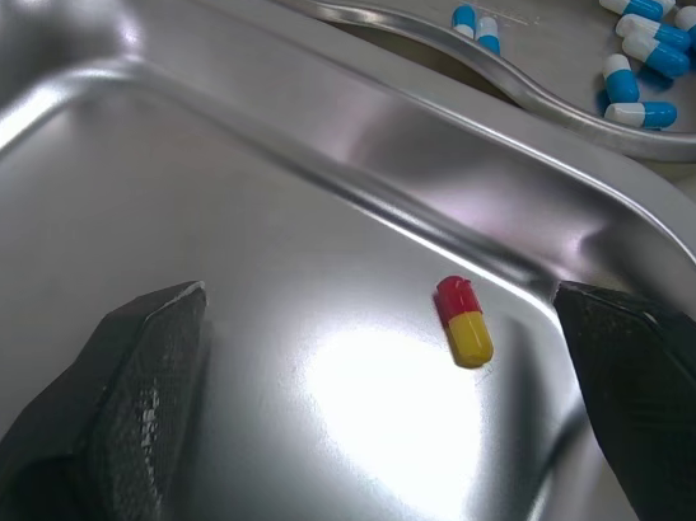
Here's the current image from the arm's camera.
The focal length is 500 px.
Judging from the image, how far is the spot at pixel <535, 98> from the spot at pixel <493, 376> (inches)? 2.8 in
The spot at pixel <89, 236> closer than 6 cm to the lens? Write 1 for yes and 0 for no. 0
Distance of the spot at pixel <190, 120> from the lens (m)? 0.140 m
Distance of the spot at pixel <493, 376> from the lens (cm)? 11.1 cm
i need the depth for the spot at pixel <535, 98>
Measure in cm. 12.7 cm
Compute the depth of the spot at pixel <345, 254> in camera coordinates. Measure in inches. 5.0 in
